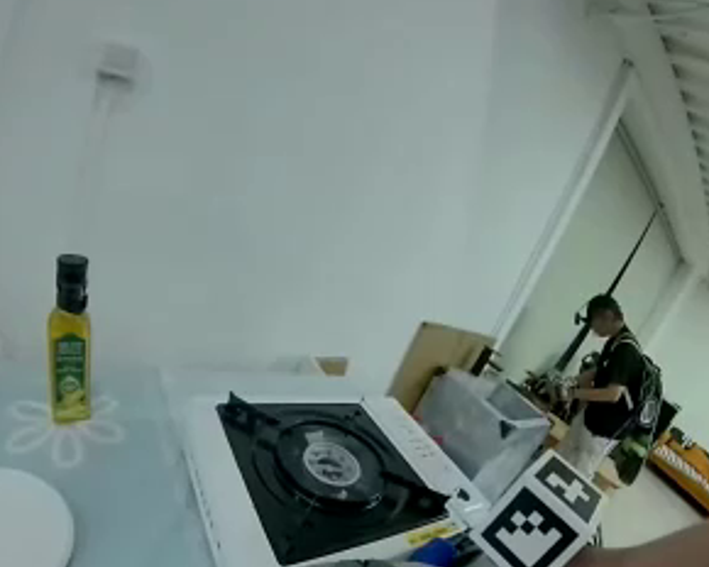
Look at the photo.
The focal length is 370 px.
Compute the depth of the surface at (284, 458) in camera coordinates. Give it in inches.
Approximately 13.7 inches

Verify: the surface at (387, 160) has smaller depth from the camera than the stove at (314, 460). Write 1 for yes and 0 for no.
0

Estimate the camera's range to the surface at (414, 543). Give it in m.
Approximately 0.294 metres

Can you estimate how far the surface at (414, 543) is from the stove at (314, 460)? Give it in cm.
Approximately 14.0 centimetres

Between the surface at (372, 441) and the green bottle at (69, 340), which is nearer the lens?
The green bottle at (69, 340)

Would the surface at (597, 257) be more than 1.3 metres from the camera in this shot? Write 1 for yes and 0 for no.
1

